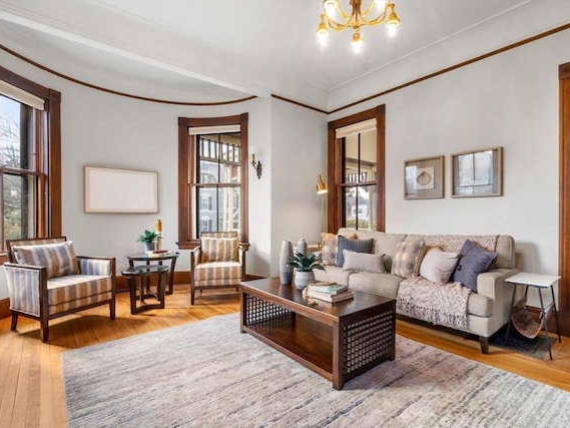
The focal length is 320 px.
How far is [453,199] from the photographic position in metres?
3.64

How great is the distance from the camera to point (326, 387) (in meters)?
2.03

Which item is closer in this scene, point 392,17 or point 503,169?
point 392,17

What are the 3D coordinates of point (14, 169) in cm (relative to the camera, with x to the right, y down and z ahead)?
(-311, -51, 378)

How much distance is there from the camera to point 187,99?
205 inches

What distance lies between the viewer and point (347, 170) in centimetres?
515

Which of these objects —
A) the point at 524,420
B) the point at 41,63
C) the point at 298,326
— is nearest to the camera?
the point at 524,420

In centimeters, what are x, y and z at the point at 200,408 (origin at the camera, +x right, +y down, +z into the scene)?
(-49, 113, 187)

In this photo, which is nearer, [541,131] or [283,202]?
[541,131]

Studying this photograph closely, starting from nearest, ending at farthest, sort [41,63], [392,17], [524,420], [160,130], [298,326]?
[524,420], [392,17], [298,326], [41,63], [160,130]

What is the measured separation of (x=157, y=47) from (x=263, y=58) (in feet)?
4.41

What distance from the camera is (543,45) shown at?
2.97 metres

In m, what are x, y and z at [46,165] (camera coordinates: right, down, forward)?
(-3.00, -0.61, 4.11)

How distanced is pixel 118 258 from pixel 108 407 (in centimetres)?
323

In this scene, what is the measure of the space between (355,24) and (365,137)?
2.55 m

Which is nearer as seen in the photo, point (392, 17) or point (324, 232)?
point (392, 17)

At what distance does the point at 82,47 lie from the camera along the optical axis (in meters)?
3.94

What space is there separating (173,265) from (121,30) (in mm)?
2810

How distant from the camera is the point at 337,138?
206 inches

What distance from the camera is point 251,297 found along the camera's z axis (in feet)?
10.2

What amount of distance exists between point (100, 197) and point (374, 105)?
413 cm

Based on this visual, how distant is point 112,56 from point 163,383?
157 inches

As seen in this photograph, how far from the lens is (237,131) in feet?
17.1
